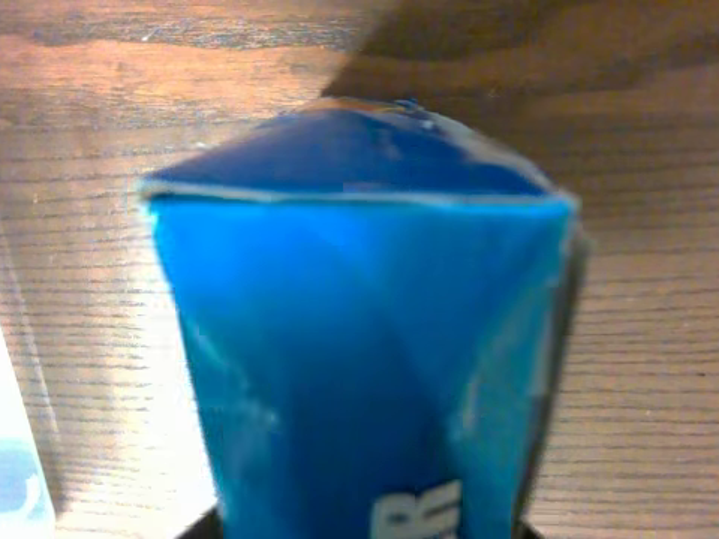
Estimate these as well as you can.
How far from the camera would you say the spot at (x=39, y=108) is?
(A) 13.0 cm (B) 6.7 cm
A
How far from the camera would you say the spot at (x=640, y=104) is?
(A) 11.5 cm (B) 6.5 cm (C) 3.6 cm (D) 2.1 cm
A
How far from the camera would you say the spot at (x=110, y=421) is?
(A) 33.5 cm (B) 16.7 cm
B
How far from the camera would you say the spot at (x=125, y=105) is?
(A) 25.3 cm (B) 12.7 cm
B
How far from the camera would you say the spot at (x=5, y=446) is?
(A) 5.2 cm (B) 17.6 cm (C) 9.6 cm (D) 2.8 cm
B
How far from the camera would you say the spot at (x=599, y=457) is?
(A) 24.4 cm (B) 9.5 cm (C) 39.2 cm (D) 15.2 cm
D
